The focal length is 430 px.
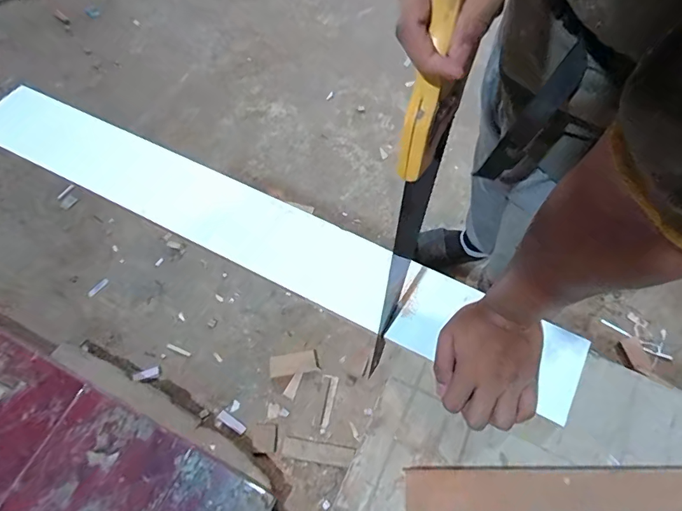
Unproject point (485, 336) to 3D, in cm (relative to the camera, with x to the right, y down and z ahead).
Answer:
(14.2, 7.9, 41.2)

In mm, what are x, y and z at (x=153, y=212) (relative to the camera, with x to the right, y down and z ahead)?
(-232, -54, 555)

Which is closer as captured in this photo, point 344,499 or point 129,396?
point 344,499

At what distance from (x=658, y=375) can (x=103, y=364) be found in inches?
57.61

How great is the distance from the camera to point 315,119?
1476 mm

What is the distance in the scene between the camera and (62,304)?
4.106 ft

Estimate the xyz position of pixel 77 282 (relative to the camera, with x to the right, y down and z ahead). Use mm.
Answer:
(-751, 77, 1300)

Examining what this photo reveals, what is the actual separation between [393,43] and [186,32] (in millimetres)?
773

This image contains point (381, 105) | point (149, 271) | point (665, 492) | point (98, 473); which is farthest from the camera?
point (381, 105)

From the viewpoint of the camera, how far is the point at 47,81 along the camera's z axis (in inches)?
63.66

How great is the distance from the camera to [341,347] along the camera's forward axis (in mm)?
1181

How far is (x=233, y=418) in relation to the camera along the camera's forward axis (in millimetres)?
1120

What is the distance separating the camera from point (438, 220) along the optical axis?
50.78 inches

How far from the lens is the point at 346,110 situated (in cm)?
146.4

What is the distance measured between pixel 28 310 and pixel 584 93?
139.0cm

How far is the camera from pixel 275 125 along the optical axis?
1488mm

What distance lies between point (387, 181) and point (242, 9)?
0.943m

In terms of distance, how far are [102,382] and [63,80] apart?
1.138 metres

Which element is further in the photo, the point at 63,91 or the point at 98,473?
the point at 63,91

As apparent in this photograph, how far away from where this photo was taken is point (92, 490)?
3.228 ft

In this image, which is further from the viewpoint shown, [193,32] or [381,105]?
[193,32]

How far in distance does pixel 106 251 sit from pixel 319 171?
27.03 inches

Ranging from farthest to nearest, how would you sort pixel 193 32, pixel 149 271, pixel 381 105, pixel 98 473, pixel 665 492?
pixel 193 32 > pixel 381 105 > pixel 149 271 > pixel 98 473 > pixel 665 492
